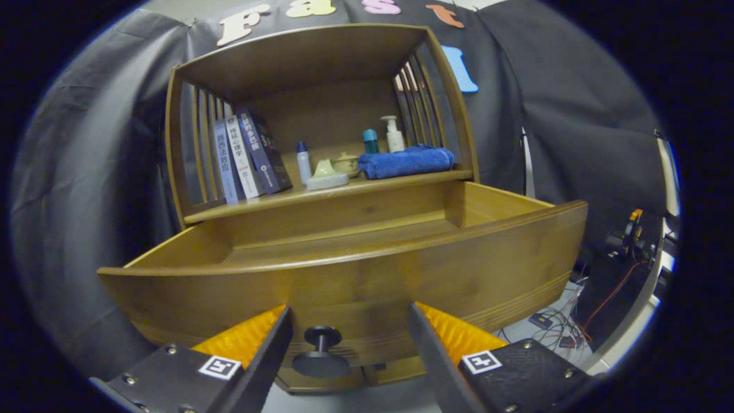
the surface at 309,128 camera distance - 64.4 centimetres
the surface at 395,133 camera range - 61.3 centimetres
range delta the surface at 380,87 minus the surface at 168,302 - 52.8 centimetres
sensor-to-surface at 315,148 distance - 65.7 centimetres
